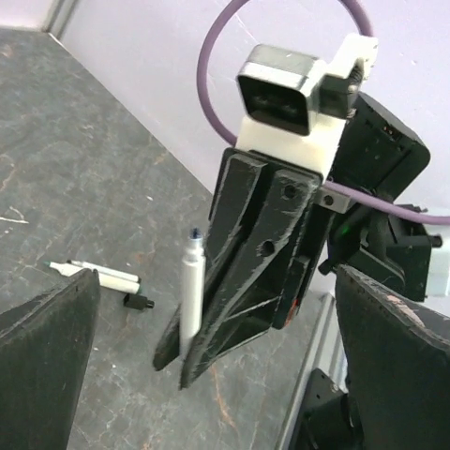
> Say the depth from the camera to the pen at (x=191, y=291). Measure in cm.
roughly 19.1 centimeters
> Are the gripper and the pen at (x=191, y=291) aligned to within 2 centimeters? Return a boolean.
false
